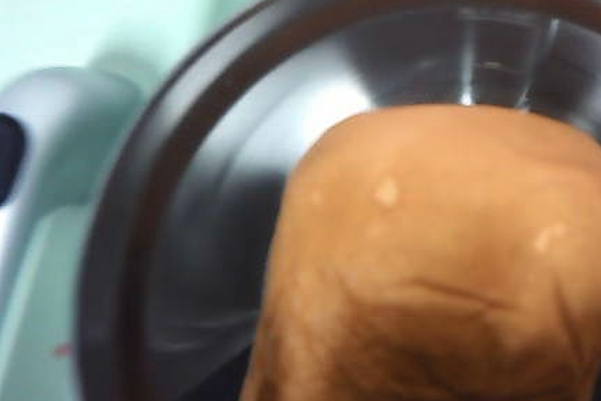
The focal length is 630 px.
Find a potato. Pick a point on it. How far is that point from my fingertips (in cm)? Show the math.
Where the fingertips would meet: at (395, 354), depth ≈ 12.3 cm
Potato: at (441, 317), depth ≈ 6.7 cm
Ahead = object depth - fingertip depth = 6.7 - 12.3 = -5.6 cm
Right of the fingertips ≈ 0.4 cm
Down from the fingertips ≈ -1.8 cm
Total distance = √(ahead² + right² + down²) = √((-5.6)² + 0.4² + (-1.8)²) = 5.9 cm
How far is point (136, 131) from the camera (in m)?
0.12
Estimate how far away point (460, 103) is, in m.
0.14
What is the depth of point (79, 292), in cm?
11.7
